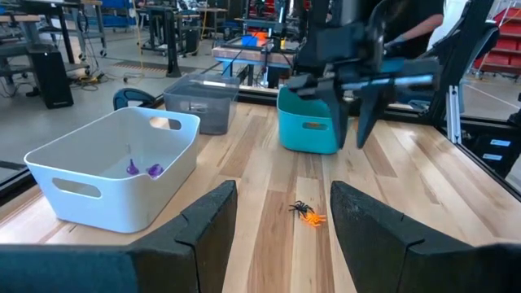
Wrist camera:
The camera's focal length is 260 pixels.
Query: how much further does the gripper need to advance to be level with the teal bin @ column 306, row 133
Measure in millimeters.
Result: 375 mm.
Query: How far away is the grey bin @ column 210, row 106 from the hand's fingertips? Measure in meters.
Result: 0.442 m.
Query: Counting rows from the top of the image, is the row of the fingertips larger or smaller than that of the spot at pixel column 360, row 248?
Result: Smaller.
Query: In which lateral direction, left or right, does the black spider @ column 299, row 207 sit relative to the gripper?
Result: Right.
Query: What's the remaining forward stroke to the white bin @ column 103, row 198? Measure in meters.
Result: 0.146 m.
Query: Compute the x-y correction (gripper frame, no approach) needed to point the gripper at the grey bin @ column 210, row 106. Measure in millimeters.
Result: Left by 115 mm and down by 44 mm.
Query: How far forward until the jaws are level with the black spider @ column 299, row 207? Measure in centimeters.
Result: 22.5 cm.
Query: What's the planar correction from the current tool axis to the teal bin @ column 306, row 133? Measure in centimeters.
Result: Right by 7.1 cm and down by 8.6 cm.
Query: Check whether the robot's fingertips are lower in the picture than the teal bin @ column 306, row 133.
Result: Yes.
